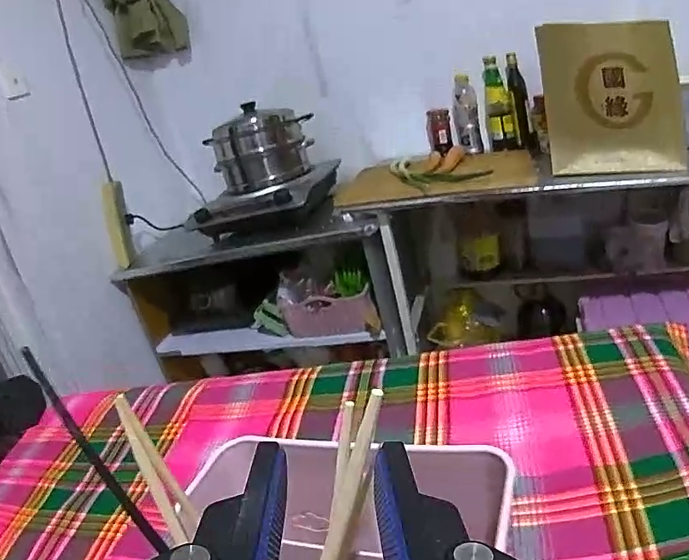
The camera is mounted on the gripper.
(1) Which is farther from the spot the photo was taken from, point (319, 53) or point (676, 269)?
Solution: Point (319, 53)
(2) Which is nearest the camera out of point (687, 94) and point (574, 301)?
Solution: Point (687, 94)
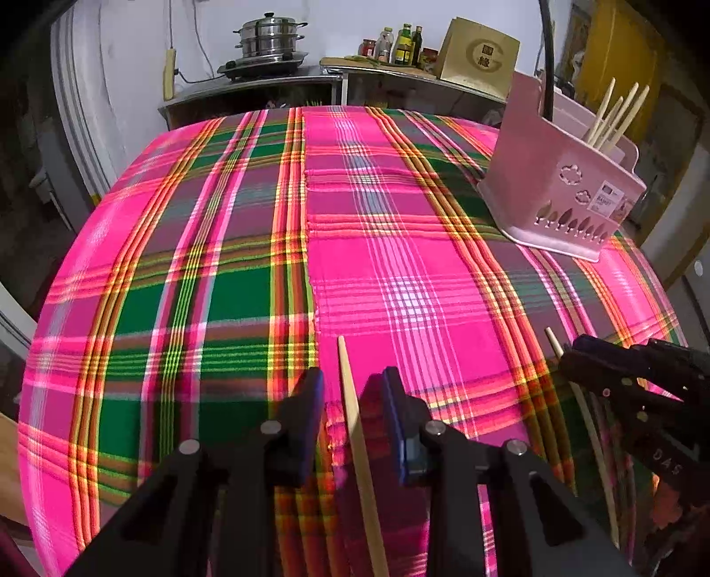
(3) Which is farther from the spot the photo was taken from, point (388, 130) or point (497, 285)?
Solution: Point (388, 130)
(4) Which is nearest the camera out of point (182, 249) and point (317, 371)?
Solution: Point (317, 371)
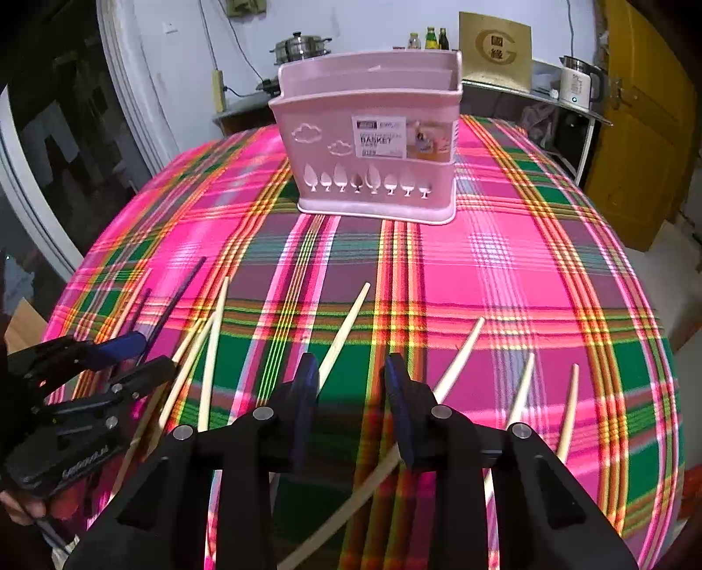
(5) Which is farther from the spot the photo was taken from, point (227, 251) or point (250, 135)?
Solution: Point (250, 135)
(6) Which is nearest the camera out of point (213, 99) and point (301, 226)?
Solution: Point (301, 226)
